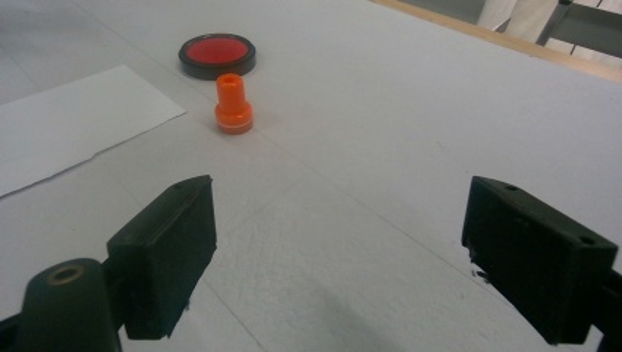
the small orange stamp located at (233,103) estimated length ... 4.0 cm
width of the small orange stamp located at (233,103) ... 2.2 cm
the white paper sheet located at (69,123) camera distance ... 22.8 cm
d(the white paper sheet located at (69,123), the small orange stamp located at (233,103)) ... 12.4 cm
